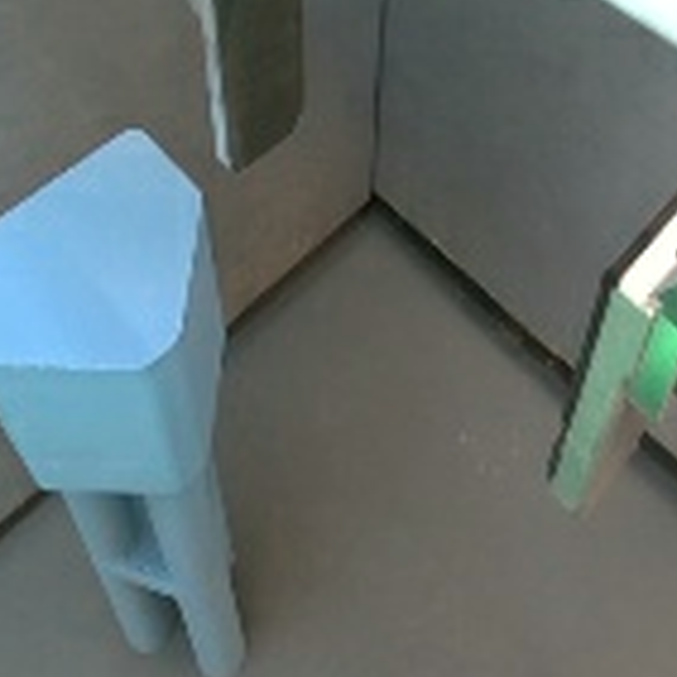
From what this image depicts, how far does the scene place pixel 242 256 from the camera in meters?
0.375

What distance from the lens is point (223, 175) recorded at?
37.0 cm

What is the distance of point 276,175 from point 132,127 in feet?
0.235

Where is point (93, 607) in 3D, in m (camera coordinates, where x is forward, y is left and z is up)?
(0.306, 0.101, -0.083)

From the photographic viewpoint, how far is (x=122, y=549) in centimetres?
25.3

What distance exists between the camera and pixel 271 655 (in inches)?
11.53

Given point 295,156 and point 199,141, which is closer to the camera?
point 199,141

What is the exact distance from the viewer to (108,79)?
13.61 inches

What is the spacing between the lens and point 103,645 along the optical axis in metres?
0.297

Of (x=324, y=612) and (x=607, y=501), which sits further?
(x=607, y=501)

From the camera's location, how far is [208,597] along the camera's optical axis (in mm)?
252

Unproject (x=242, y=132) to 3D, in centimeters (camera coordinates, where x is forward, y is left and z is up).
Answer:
(17.1, 2.1, 3.4)

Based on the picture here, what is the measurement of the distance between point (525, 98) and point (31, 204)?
24.6cm

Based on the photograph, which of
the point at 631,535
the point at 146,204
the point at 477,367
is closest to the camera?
the point at 146,204

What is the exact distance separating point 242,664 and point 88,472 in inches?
4.71

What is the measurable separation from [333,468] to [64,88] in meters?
0.171

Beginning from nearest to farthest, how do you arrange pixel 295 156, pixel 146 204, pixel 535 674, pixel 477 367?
pixel 146 204
pixel 535 674
pixel 477 367
pixel 295 156

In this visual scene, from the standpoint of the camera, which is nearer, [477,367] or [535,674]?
[535,674]

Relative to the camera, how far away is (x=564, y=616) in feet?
0.977

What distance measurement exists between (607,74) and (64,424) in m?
0.271

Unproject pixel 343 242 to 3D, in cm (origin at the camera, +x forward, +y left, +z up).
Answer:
(40.9, -0.3, 3.8)

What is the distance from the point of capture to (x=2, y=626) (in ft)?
0.991

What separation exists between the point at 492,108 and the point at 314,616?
0.675 ft
